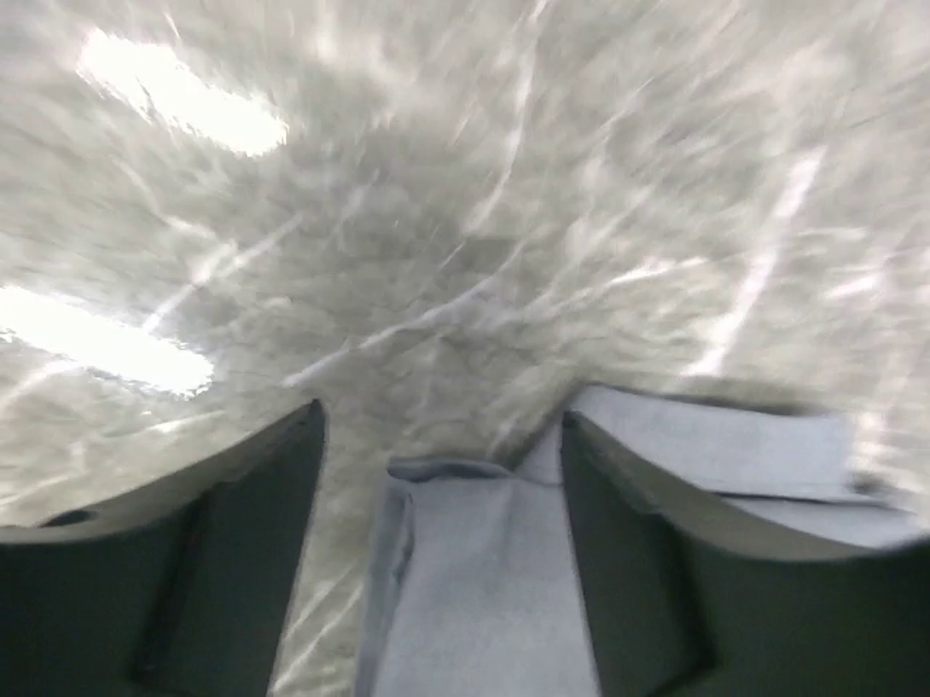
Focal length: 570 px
**Question:** Which way should I jog the tool to line it up with the grey cloth @ <472, 598>, left or right?
**Answer:** right

